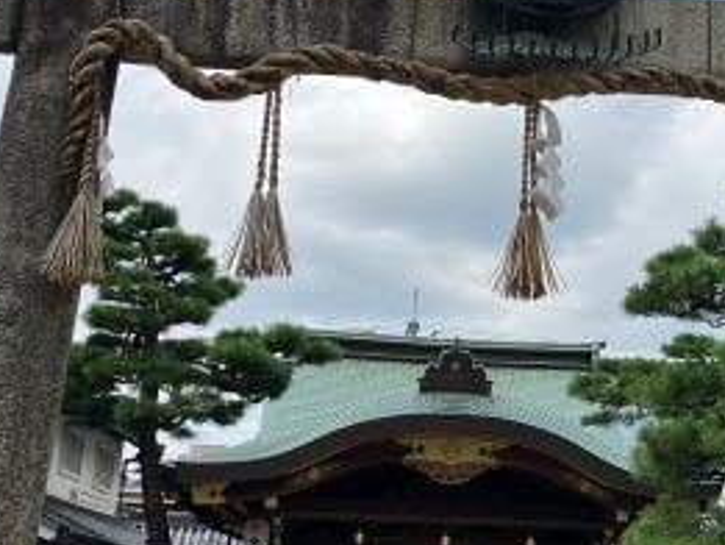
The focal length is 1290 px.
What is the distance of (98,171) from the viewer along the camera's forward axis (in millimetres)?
4686

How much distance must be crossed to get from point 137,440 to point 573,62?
16.3m

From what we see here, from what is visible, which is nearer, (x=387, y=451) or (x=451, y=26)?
(x=451, y=26)

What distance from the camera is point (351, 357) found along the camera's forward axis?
2843 centimetres

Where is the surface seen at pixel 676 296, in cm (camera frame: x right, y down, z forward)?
(333, 25, 1348)

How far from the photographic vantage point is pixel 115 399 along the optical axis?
64.8ft

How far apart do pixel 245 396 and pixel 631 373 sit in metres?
7.10

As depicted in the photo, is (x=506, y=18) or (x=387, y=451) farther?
(x=387, y=451)

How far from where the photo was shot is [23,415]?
4527 mm

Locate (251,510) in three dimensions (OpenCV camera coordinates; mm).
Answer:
(-1703, 3735, 20991)

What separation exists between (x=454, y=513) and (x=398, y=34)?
16655mm

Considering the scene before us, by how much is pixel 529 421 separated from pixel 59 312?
52.0 ft

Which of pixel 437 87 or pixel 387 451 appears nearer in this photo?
pixel 437 87

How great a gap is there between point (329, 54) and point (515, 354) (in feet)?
81.7

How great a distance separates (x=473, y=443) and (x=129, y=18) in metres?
15.5

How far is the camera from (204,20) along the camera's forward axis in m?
4.87

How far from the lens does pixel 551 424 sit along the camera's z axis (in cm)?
2175

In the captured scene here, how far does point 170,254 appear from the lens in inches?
801

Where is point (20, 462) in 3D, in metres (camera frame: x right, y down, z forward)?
(-1.12, 0.63, 4.51)

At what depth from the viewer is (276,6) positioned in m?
4.85

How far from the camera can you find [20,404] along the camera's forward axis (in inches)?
178
